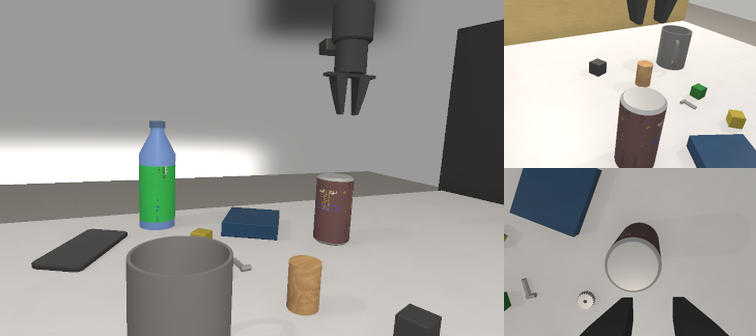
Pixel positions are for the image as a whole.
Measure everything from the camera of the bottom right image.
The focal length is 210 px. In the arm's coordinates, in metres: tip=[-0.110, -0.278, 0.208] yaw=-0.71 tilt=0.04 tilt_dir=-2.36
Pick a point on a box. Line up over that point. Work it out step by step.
Box: at (554, 190)
Where the gripper would land: (652, 253)
Error right in the picture: about -0.148 m
Error up in the picture: about 0.071 m
Picture right, in the arm's axes = (cos(yaw), sin(yaw)) = (cos(-0.71), sin(-0.71)) = (0.758, -0.652)
Picture up, in the arm's axes = (-sin(yaw), cos(yaw)) = (0.652, 0.758)
Move = error right * picture right + error up * picture up = -0.148 * (0.758, -0.652) + 0.071 * (0.652, 0.758) = (-0.066, 0.150) m
New position = tip + move = (-0.110, -0.278) + (-0.066, 0.150) = (-0.176, -0.128) m
Length of the move = sqrt((-0.066)^2 + 0.150^2) = 0.164 m
Lined up to begin with (within 0.02 m)? 0.164 >= 0.02, so no
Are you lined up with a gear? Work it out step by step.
Gear: at (586, 300)
Where the gripper would land: (652, 253)
Error right in the picture: about -0.116 m
Error up in the picture: about -0.115 m
Picture right, in the arm's axes = (cos(yaw), sin(yaw)) = (cos(-0.71), sin(-0.71)) = (0.758, -0.652)
Picture up, in the arm's axes = (-sin(yaw), cos(yaw)) = (0.652, 0.758)
Move = error right * picture right + error up * picture up = -0.116 * (0.758, -0.652) + (-0.115) * (0.652, 0.758) = (-0.163, -0.012) m
New position = tip + move = (-0.110, -0.278) + (-0.163, -0.012) = (-0.273, -0.290) m
Length of the move = sqrt((-0.163)^2 + (-0.012)^2) = 0.163 m
Lined up (within 0.02 m)? 0.163 >= 0.02, so no
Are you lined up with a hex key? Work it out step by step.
Hex key: at (527, 289)
Where the gripper would land: (652, 253)
Error right in the picture: about -0.217 m
Error up in the picture: about -0.098 m
Picture right, in the arm's axes = (cos(yaw), sin(yaw)) = (cos(-0.71), sin(-0.71)) = (0.758, -0.652)
Picture up, in the arm's axes = (-sin(yaw), cos(yaw)) = (0.652, 0.758)
Move = error right * picture right + error up * picture up = -0.217 * (0.758, -0.652) + (-0.098) * (0.652, 0.758) = (-0.228, 0.067) m
New position = tip + move = (-0.110, -0.278) + (-0.228, 0.067) = (-0.338, -0.211) m
Length of the move = sqrt((-0.228)^2 + 0.067^2) = 0.238 m
Lined up (within 0.02 m)? 0.238 >= 0.02, so no
